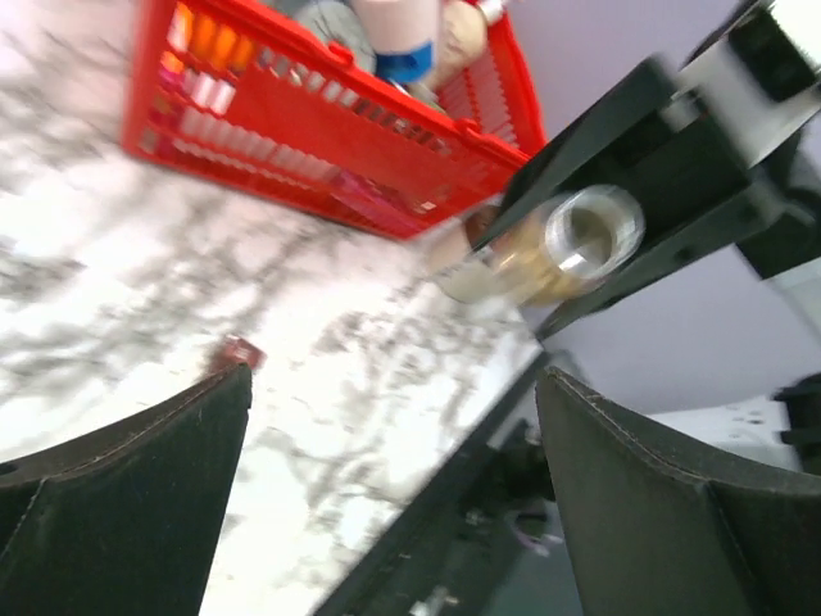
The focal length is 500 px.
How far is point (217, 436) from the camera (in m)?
0.12
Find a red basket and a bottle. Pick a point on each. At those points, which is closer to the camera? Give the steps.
Red basket: pixel (244, 103), depth ≈ 44.8 cm
Bottle: pixel (466, 22), depth ≈ 65.5 cm
Compare the depths: 44.8 < 65.5
Closer to the camera: red basket
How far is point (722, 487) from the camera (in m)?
0.06
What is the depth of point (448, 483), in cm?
62.0
